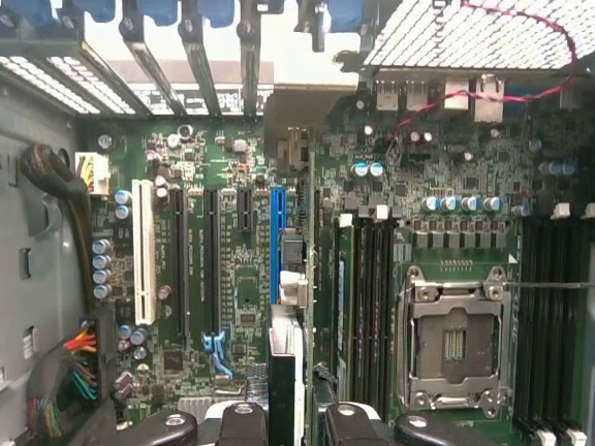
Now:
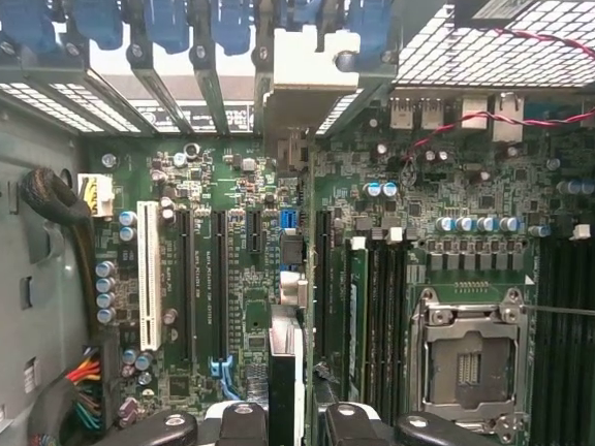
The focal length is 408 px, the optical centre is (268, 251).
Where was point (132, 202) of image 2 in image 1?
[128, 182]
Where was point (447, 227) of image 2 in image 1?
[432, 206]
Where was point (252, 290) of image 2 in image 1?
[243, 268]
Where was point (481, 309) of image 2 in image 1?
[466, 286]
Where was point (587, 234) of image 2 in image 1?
[567, 213]
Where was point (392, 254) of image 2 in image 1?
[378, 232]
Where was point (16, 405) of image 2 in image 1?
[15, 369]
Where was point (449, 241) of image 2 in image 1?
[435, 220]
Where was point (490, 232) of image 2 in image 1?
[474, 212]
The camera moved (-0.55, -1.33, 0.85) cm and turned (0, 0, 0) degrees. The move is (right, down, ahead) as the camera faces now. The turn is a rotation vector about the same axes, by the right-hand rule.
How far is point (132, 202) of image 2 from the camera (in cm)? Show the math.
In image 1: (128, 182)
Lens distortion: small
Corrected for the turn = (128, 182) rotated by (0, 0, 0) degrees = (128, 182)
Parallax in y = 182 - 202 = -20 px
Pixels from centre = 182 - 251 = -69 px
Depth = (focal length * move down - pixels from centre * move ahead) / parallax = (408 * (-1.33) - (-69) * 0.85) / (-20) = (-542.64 - (-58.65)) / (-20) = -483.99 / (-20) = 24.2 cm
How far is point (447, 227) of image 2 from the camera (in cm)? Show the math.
In image 1: (432, 206)
Lens distortion: small
Corrected for the turn = (432, 206) rotated by (0, 0, 0) degrees = (432, 206)
Parallax in y = 206 - 227 = -21 px
Pixels from centre = 206 - 251 = -45 px
Depth = (focal length * move down - pixels from centre * move ahead) / parallax = (408 * (-1.33) - (-45) * 0.85) / (-21) = (-542.64 - (-38.25)) / (-21) = -504.39 / (-21) = 24.0 cm
